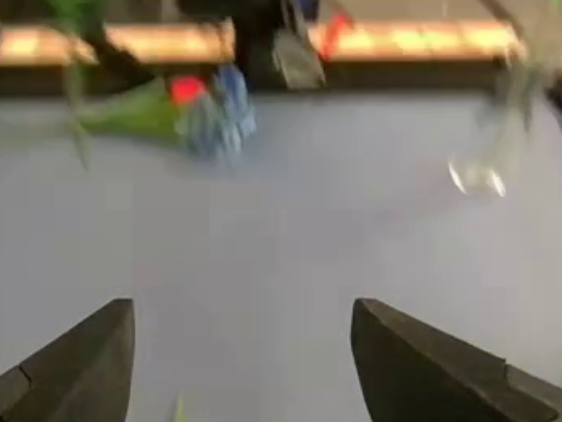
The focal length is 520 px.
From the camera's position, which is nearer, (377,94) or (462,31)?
(377,94)

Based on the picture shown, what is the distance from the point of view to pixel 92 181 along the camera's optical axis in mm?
522

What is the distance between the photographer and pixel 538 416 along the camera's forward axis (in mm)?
65

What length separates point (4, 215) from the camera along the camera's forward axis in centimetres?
47.5

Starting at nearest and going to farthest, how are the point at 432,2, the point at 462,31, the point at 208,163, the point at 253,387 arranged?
1. the point at 253,387
2. the point at 208,163
3. the point at 462,31
4. the point at 432,2

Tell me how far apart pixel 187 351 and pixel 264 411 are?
0.074m

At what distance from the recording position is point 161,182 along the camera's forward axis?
0.530 meters

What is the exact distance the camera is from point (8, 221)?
469 millimetres

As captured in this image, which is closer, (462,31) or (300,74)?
(300,74)

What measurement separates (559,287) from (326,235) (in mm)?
201

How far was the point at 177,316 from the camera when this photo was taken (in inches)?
16.28

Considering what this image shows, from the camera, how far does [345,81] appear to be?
0.684 m

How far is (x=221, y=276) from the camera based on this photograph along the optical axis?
449mm

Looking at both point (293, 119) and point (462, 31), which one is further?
point (462, 31)

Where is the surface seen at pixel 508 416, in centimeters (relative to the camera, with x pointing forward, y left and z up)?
(6.6, -2.7, -2.5)

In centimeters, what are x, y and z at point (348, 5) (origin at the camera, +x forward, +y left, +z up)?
(296.9, -35.2, 111.3)

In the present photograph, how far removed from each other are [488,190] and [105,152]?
40.4 centimetres

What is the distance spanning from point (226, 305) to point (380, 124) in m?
0.321

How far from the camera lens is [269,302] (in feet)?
1.427

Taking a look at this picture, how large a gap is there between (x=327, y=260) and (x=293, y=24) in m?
0.311

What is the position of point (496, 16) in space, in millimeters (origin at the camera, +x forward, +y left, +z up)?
(2968, -1115, 1015)

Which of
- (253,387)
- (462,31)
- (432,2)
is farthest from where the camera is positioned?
(432,2)

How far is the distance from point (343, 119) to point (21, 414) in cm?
61.0
